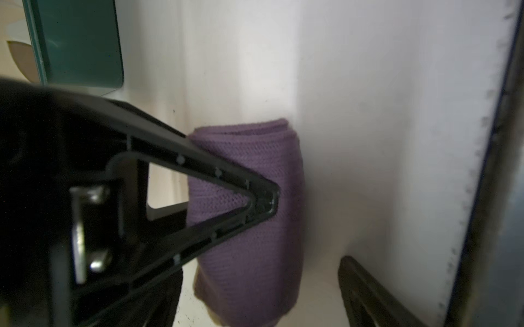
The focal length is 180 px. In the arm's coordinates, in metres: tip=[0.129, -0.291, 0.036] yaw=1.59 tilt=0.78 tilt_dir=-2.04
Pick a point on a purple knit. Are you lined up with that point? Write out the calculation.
Purple knit: pixel (250, 271)
Spot straight below the gripper: (260, 268)
Gap right in the image ≈ 0.002 m
Gap up in the image ≈ 0.005 m
Image right, in the arm's axes = (cos(yaw), sin(yaw)) = (cos(1.59), sin(1.59)) = (-0.019, 1.000)
Image up, in the arm's axes = (-sin(yaw), cos(yaw)) = (-1.000, -0.019)
Move = gap right × image right + gap up × image up = 0.002 × (-0.019, 1.000) + 0.005 × (-1.000, -0.019) = (-0.005, 0.002) m
New position = tip + move = (0.129, -0.291) + (-0.005, 0.002) = (0.124, -0.289) m
Distance to move = √((-0.005)² + 0.002²) = 0.005 m
Lined up (within 0.02 m)? 0.005 < 0.02, so yes
